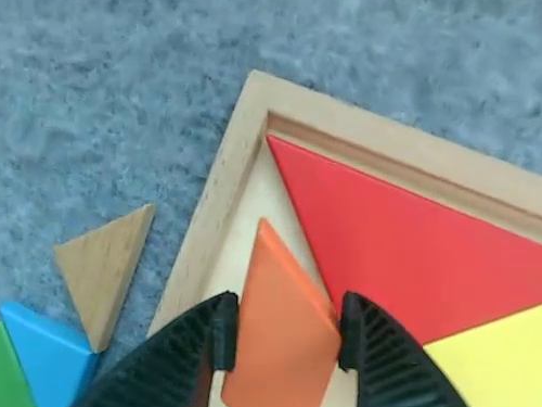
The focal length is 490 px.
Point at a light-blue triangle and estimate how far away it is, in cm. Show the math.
Pixel: (57, 360)
Endpoints: (22, 367), (88, 342)
Span in the image = sqrt((88 - 22)^2 + (367 - 342)^2) = 71 px
Real span ≈ 2.2 cm
Depth = focal length * real span / span in the image = 490 * 2.2 / 71 = 15.2 cm
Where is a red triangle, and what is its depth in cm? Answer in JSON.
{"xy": [448, 271], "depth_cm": 12.5}
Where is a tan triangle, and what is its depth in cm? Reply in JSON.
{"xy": [97, 263], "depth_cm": 14.2}
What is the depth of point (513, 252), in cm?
12.3
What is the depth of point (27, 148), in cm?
15.5
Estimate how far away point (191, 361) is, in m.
0.096
